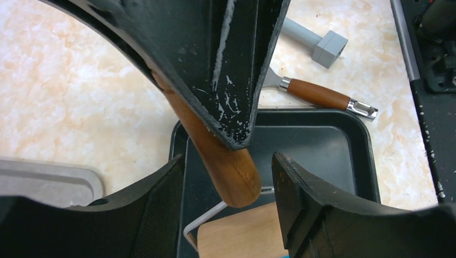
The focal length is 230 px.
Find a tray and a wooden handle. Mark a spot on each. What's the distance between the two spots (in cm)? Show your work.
Tray: at (320, 136), depth ≈ 30.2 cm
Wooden handle: at (309, 91), depth ≈ 30.1 cm
Difference across the image ≈ 6.1 cm
Depth difference = 30.2 - 30.1 = 0.1 cm
Total distance = sqrt(difference across the image^2 + depth difference^2) = sqrt(6.1^2 + 0.1^2) = 6.1 cm
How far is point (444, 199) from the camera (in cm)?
26.5
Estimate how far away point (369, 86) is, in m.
0.319
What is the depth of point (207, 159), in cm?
12.6
